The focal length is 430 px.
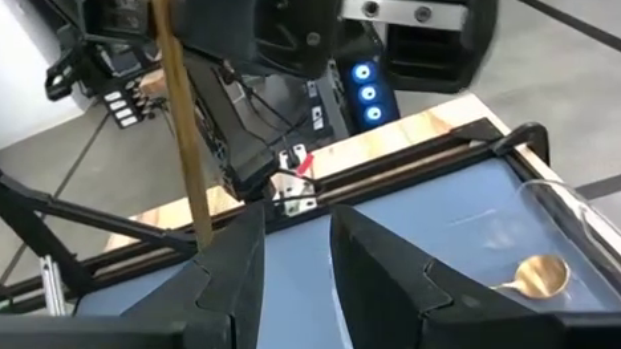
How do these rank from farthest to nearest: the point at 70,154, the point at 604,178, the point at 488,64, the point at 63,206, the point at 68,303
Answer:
1. the point at 70,154
2. the point at 488,64
3. the point at 604,178
4. the point at 68,303
5. the point at 63,206

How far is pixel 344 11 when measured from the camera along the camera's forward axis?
0.174 m

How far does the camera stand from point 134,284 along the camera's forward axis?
0.719 m

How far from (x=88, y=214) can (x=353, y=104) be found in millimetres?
1658

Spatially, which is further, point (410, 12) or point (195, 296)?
point (410, 12)

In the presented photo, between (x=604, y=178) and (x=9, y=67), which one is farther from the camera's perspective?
(x=9, y=67)

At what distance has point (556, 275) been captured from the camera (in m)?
0.473

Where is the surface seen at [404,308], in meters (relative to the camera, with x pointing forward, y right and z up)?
(0.070, 0.014, -0.021)

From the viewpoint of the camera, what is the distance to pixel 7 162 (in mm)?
4011

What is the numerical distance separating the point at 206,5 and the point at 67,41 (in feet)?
6.193

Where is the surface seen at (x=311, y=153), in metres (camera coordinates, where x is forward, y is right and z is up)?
(0.821, -0.001, 0.041)

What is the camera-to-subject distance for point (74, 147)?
3.655m

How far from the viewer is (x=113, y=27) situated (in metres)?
0.208

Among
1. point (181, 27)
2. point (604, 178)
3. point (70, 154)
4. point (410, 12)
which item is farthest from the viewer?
point (70, 154)

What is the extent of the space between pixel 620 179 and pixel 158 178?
2313mm

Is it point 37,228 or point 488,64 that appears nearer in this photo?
point 37,228

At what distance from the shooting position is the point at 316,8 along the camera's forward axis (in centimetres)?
16.5

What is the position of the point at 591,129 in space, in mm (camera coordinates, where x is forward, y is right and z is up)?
(1825, 1113, 183)

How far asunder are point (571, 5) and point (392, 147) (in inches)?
97.96

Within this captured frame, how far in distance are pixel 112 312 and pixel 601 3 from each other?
2926mm

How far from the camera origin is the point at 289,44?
17.0 cm

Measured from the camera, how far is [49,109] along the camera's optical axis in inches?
160.56

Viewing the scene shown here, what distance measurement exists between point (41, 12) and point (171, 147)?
2.352m
